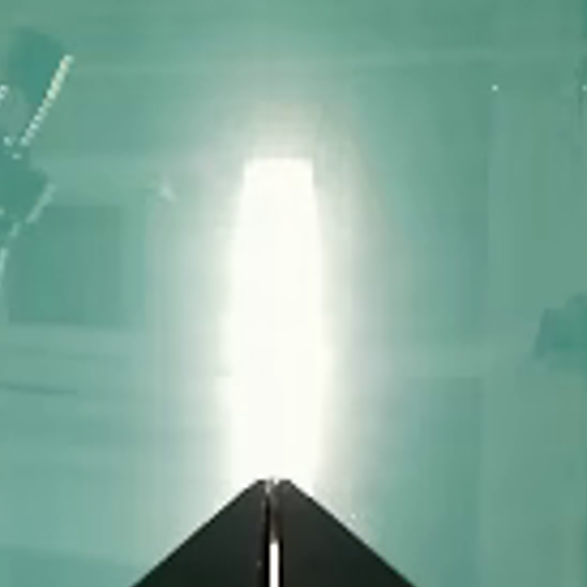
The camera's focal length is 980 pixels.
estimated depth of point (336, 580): 0.125 metres
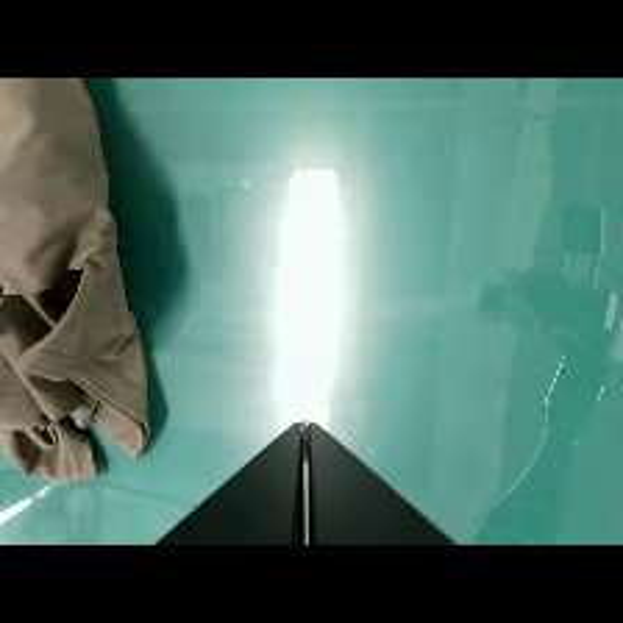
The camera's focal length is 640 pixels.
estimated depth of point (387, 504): 0.119 metres
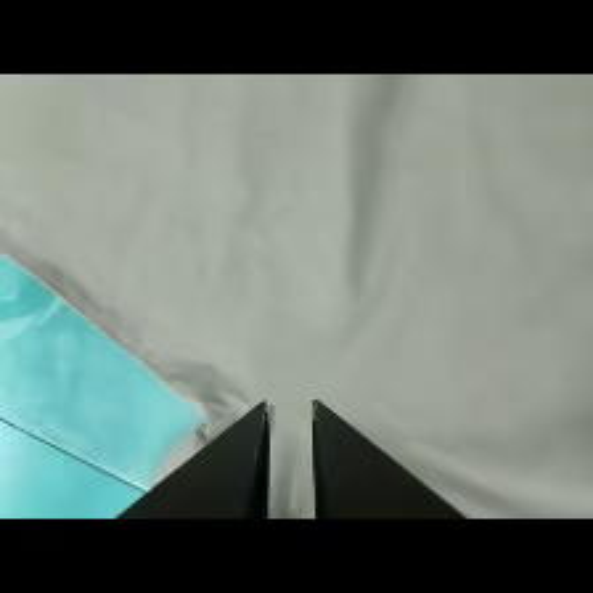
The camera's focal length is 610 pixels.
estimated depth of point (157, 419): 0.415 metres
